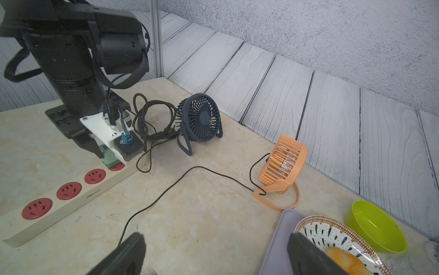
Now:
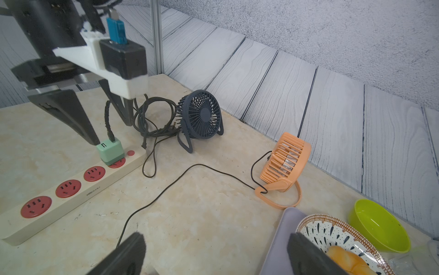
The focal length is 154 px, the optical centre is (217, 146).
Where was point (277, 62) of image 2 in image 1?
[275, 66]
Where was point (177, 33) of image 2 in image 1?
[177, 37]
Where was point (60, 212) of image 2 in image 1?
[61, 214]
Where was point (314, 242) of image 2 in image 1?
[313, 243]
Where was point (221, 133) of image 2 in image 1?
[220, 135]
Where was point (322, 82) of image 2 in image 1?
[319, 85]
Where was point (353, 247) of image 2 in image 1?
[351, 248]
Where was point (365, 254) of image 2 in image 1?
[363, 255]
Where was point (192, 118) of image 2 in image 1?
[191, 121]
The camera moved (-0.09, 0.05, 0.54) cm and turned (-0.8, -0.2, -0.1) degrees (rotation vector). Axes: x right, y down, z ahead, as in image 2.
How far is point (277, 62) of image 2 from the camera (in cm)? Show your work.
Same point in image 1: (275, 66)
Lens distortion: small, but non-square pixels can throw off triangulation
Depth: about 46.8 cm
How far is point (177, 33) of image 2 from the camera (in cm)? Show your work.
Same point in image 1: (177, 37)
Lens distortion: small, but non-square pixels can throw off triangulation
Depth: about 61.9 cm
